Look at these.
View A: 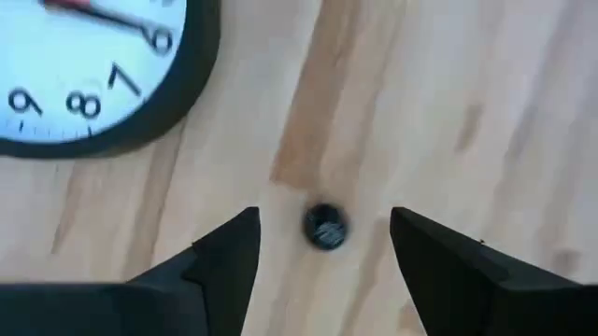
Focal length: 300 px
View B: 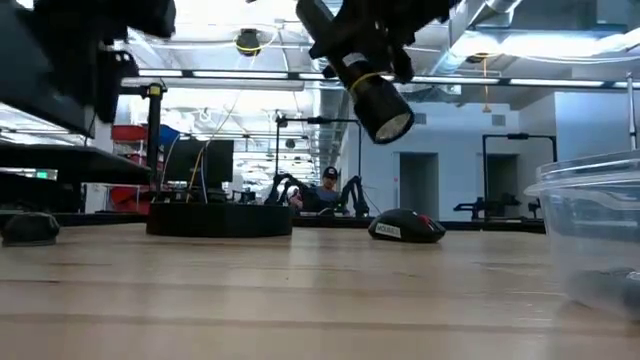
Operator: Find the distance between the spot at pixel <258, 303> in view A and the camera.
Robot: 25.3 cm
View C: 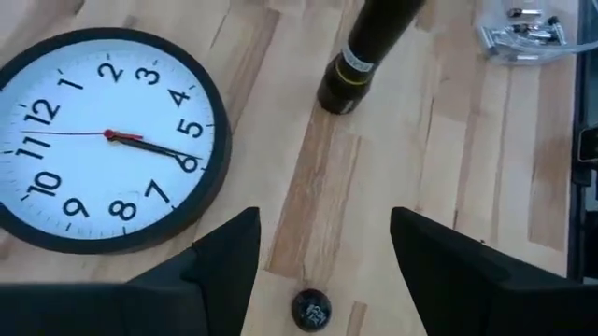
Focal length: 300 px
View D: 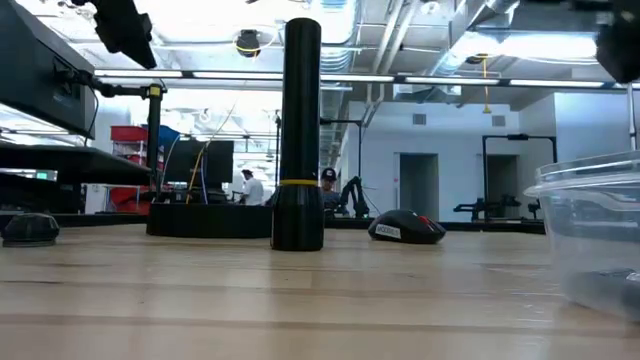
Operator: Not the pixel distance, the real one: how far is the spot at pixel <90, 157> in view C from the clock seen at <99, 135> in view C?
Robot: 2.1 cm
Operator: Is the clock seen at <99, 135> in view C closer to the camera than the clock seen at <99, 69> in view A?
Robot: nope
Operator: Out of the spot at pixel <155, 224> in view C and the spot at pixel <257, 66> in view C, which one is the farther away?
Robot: the spot at pixel <257, 66> in view C
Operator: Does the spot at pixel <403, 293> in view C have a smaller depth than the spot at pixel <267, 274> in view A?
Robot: nope
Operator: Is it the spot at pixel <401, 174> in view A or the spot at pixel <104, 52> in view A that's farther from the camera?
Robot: the spot at pixel <401, 174> in view A
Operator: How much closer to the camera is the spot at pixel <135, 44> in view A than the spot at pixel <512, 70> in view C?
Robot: 20.2 cm
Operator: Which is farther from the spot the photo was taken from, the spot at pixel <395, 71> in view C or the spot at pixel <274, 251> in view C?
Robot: the spot at pixel <395, 71> in view C
